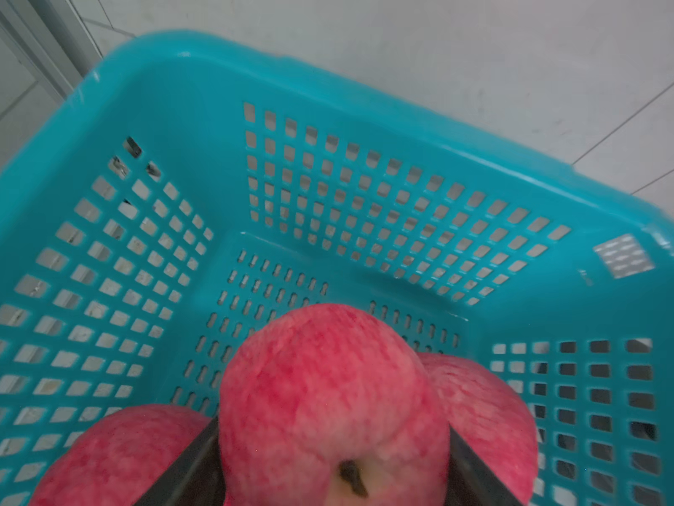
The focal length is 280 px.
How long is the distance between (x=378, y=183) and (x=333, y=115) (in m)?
0.037

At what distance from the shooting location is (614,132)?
129 millimetres

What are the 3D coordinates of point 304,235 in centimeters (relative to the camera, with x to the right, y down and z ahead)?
(-2.2, -1.0, 18.9)

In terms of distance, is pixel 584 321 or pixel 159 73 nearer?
pixel 159 73

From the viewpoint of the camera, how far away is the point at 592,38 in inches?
4.18

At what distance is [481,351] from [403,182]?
127mm

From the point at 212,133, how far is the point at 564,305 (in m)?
0.201

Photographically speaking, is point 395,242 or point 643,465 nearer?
point 643,465

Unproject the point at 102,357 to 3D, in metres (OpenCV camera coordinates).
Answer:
(-0.114, 0.048, 0.134)

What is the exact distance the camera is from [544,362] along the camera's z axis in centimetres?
15.3

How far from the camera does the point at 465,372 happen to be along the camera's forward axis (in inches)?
5.08

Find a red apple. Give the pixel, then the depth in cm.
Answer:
[324,375], 6.8 cm

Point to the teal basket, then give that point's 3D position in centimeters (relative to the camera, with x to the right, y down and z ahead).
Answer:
(375, 131), at (1.6, -4.8, 12.1)

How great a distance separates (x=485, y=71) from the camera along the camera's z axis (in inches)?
4.94

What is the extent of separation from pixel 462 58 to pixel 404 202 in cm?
6.2

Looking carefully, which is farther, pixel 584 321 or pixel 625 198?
pixel 584 321

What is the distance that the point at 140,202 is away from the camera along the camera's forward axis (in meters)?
0.130

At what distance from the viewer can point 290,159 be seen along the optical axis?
0.146m

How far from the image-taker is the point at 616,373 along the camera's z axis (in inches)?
4.82
